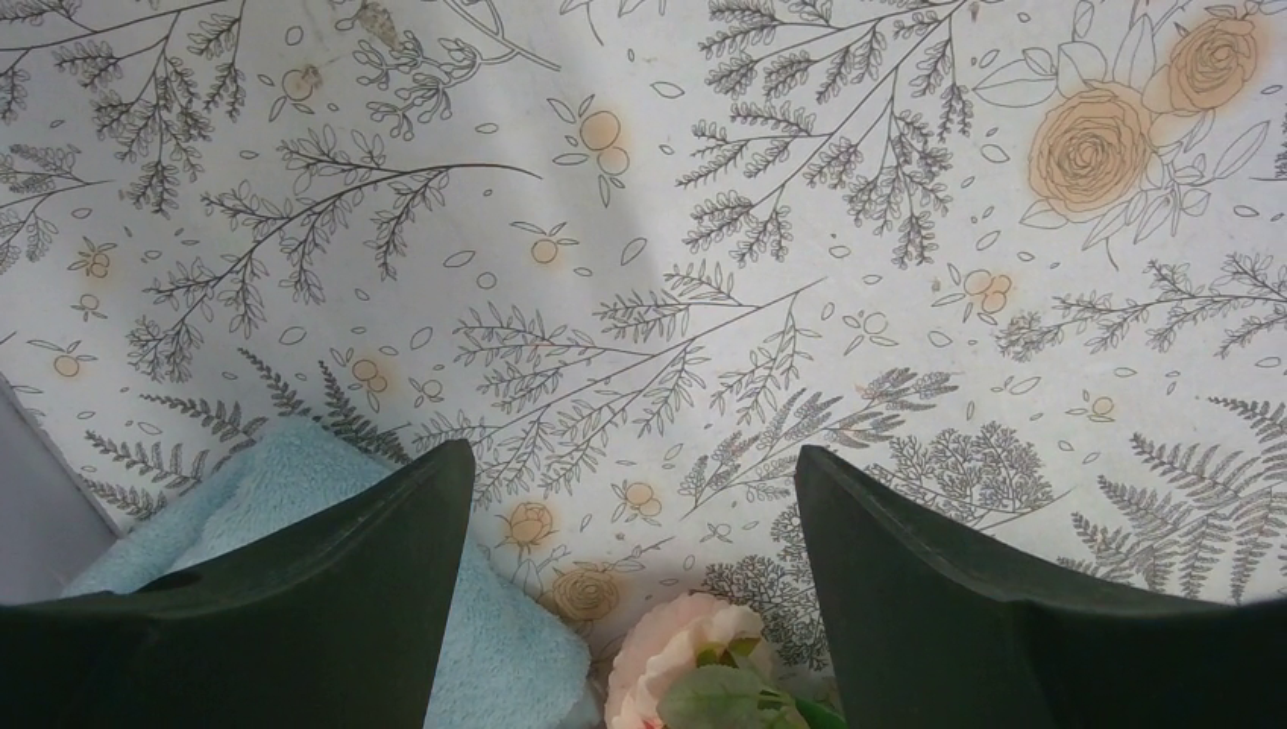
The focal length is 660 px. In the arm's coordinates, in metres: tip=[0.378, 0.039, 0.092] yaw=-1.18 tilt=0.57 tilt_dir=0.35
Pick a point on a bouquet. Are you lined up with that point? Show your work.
Bouquet: at (689, 682)
Spot straight below the gripper: (634, 353)
Error right in the picture ≈ 0.019 m
Error up in the picture ≈ -0.106 m
Picture right, in the arm's axes = (cos(yaw), sin(yaw)) = (cos(-1.18), sin(-1.18)) = (0.381, -0.925)
Picture up, in the arm's axes = (-sin(yaw), cos(yaw)) = (0.925, 0.381)
Move = error right × picture right + error up × picture up = 0.019 × (0.381, -0.925) + (-0.106) × (0.925, 0.381) = (-0.091, -0.058) m
Goal = tip + move = (0.378, 0.039) + (-0.091, -0.058) = (0.287, -0.019) m
Length of the move = √((-0.091)² + (-0.058)²) = 0.108 m
Lined up (within 0.02 m)? 0.108 ≥ 0.02, so no
